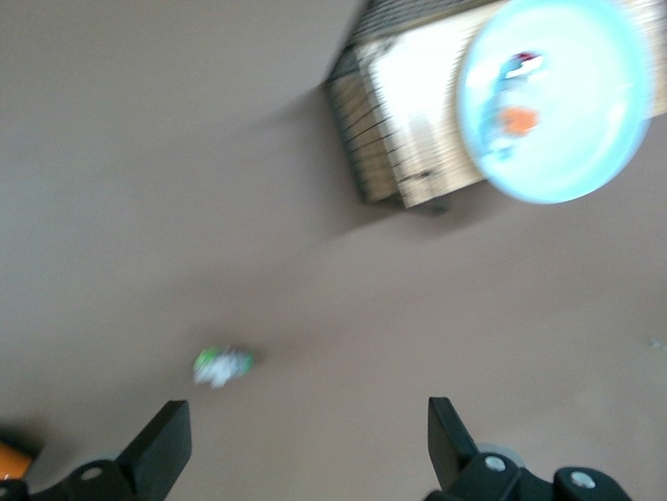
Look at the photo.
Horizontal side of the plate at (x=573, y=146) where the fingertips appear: left
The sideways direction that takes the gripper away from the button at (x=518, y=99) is left.
